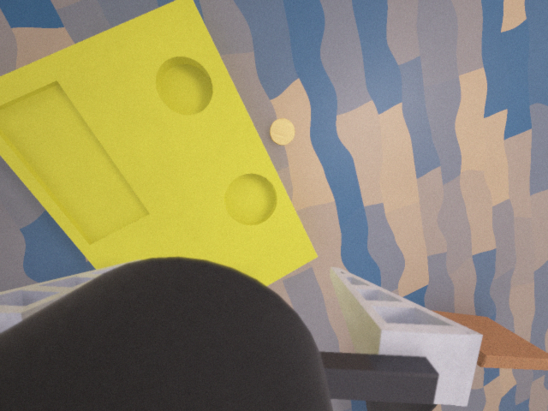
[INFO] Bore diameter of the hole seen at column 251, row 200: 37 millimetres
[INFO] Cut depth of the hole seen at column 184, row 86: 10 millimetres
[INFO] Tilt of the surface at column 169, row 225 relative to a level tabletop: 0°
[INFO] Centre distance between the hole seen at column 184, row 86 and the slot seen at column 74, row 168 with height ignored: 81 millimetres
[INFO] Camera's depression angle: 75°
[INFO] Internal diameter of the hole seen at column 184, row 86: 32 millimetres
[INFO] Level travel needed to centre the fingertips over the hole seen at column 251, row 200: 34 millimetres
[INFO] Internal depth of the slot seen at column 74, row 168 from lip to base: 3 millimetres
